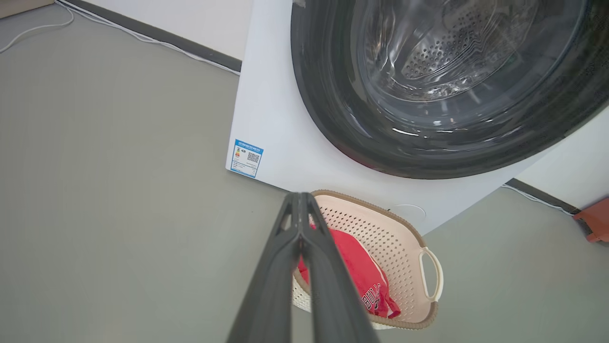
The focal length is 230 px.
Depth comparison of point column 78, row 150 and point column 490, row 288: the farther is point column 490, row 288.
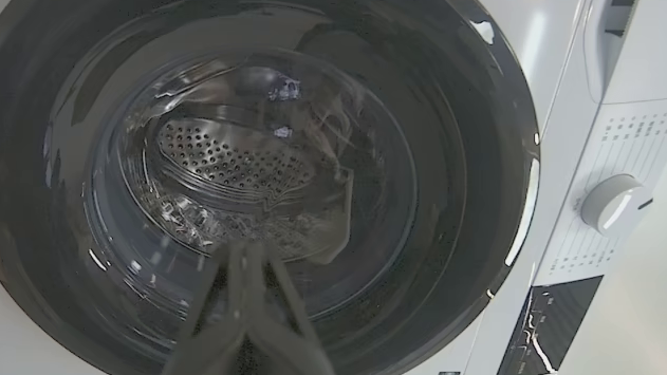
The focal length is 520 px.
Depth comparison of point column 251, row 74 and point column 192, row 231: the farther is point column 192, row 231.
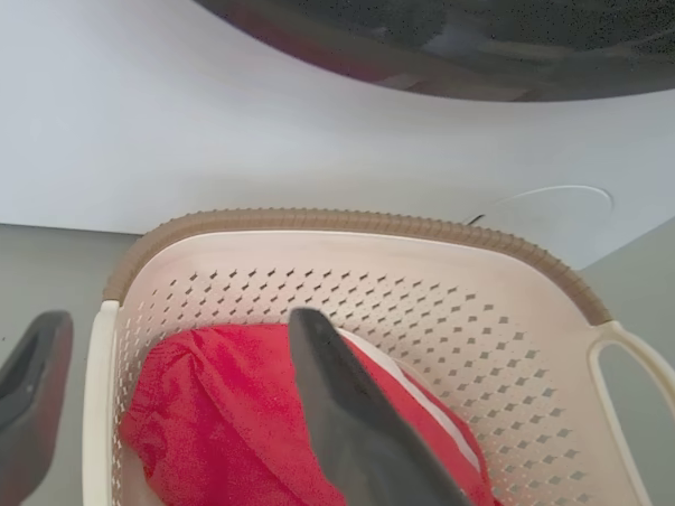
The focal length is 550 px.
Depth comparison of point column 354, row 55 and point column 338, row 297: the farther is point column 338, row 297.
